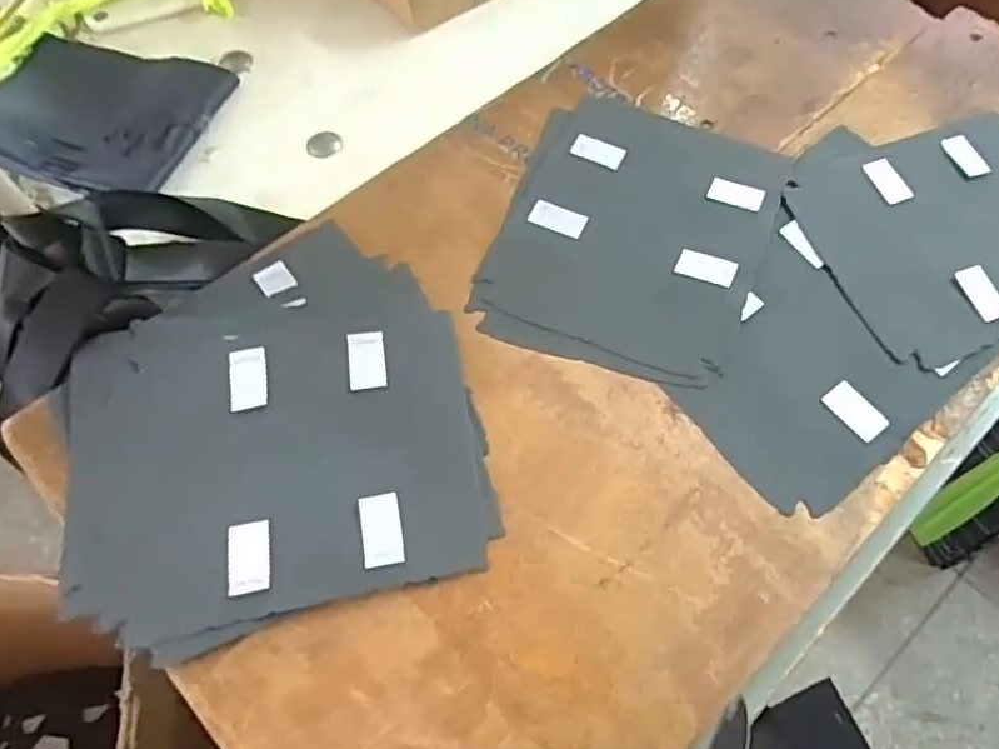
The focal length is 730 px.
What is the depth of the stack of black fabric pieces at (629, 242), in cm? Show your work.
Edge pixels: (509, 204), (751, 285)
True size ≈ 17.1 cm
Size in the image = √((751 − 509)² + (285 − 204)²) = 255 px
Depth = focal length × true size ÷ size in the image = 730 × 17.1 ÷ 255 = 49.0 cm
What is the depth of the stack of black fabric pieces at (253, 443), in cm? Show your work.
Edge pixels: (61, 569), (483, 437)
True size ≈ 25.1 cm
Size in the image = √((483 − 61)² + (569 − 437)²) = 442 px
Depth = focal length × true size ÷ size in the image = 730 × 25.1 ÷ 442 = 41.5 cm
